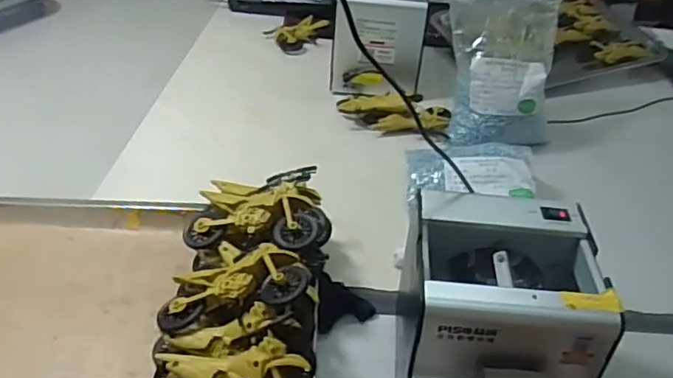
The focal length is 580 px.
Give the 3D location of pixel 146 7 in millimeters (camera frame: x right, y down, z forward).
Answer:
(-360, -346, 1128)

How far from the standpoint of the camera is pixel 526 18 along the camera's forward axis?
720 millimetres

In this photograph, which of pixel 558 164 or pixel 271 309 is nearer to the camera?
pixel 271 309

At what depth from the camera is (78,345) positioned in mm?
480

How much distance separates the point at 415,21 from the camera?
769mm

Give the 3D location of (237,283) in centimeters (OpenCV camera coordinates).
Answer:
(-7.6, 7.2, 45.5)

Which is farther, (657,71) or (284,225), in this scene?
(657,71)

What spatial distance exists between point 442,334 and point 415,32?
0.52m

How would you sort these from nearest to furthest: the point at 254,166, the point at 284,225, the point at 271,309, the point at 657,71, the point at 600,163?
the point at 271,309 → the point at 284,225 → the point at 254,166 → the point at 600,163 → the point at 657,71

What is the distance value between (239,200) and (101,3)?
0.75 metres

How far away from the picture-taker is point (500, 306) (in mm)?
354

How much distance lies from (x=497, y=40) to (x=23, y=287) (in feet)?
1.90

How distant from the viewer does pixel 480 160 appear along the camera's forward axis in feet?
2.13

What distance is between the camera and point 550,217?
16.53 inches

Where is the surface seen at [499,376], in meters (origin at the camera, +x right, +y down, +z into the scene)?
(0.102, 0.117, 0.361)

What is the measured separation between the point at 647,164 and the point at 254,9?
0.71 metres

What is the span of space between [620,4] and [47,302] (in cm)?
241.9

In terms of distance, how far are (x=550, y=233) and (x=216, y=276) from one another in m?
0.26

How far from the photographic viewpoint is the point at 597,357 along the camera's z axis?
0.36 meters

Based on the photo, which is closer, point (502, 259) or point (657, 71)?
point (502, 259)

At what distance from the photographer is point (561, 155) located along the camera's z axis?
806mm

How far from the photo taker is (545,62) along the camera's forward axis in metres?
0.72

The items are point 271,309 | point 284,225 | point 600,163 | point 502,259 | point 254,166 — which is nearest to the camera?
point 502,259
